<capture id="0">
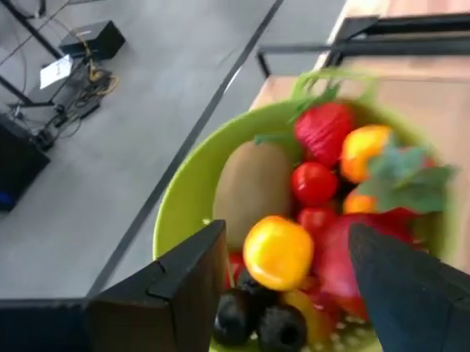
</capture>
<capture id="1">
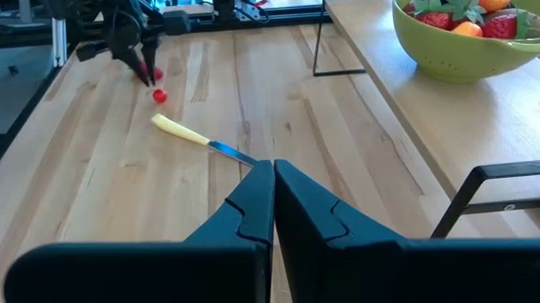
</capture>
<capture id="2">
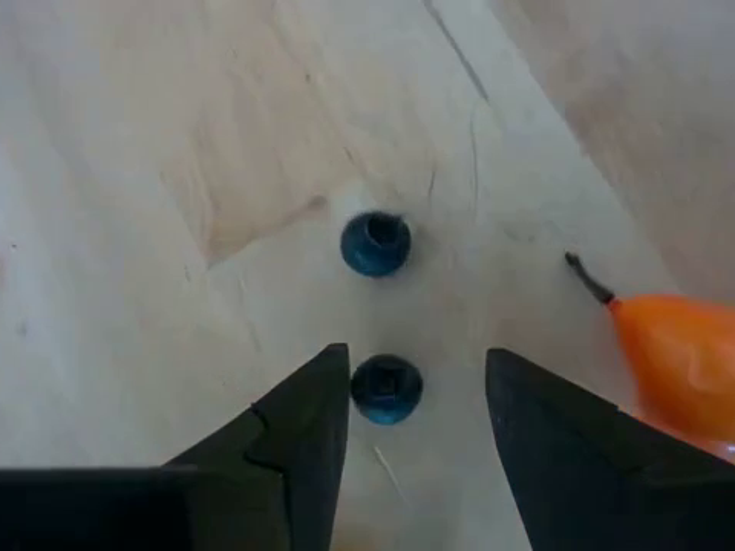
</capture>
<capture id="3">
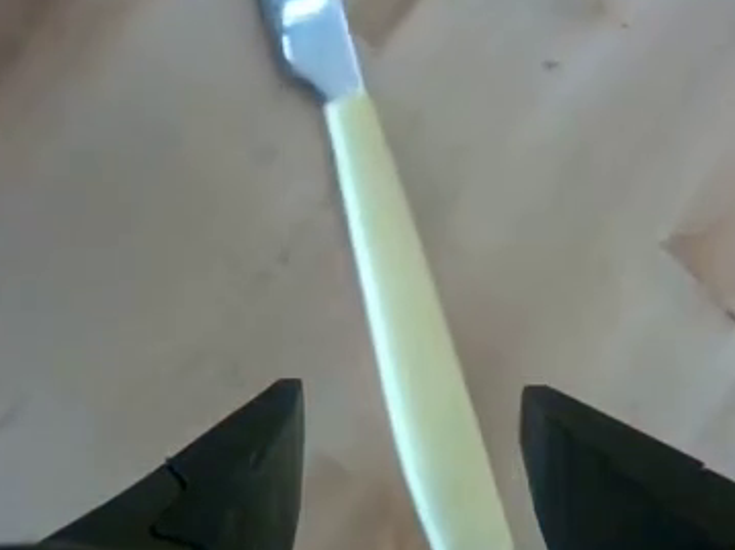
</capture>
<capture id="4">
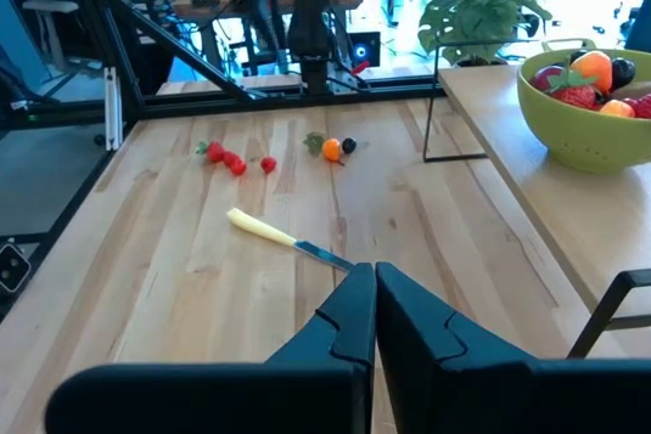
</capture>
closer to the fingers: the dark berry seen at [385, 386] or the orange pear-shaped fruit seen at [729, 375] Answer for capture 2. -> Closest is the dark berry.
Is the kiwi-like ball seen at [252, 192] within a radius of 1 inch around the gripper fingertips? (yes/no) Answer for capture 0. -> No
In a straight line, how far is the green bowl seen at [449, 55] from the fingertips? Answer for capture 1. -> About 10.4 inches straight-line.
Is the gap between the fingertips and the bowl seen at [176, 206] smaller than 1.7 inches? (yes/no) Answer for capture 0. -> No
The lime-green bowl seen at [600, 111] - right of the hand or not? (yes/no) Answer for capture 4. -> Yes
